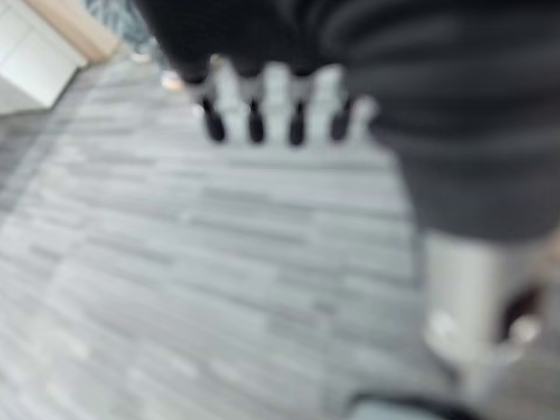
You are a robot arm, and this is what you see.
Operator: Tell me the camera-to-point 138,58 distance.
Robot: approx. 117.8 centimetres
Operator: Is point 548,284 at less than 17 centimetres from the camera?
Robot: no
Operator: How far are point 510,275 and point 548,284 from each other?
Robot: approx. 36.9 centimetres
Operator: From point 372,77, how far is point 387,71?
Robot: approx. 0.4 centimetres
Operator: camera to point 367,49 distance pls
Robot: approx. 6.5 centimetres
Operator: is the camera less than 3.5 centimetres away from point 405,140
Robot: no
